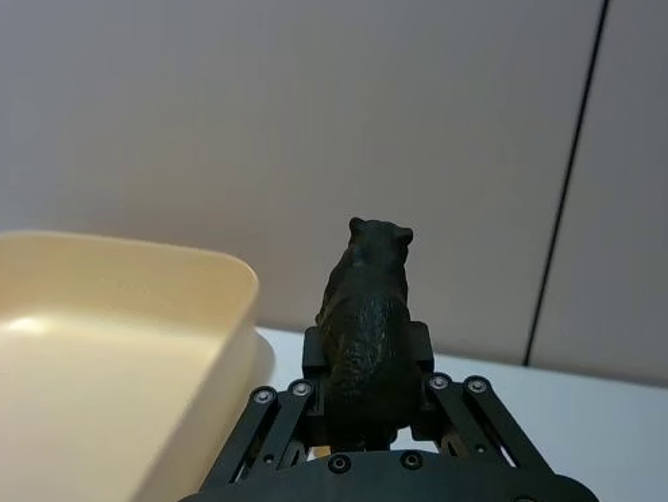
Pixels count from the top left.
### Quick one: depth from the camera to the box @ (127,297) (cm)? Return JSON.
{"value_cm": 44.3}

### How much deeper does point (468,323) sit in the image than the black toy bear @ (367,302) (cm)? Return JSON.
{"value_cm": 27.2}

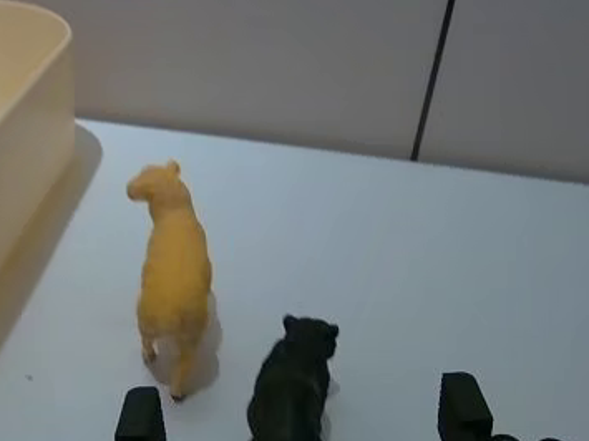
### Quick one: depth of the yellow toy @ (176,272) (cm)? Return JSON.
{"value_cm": 25.4}

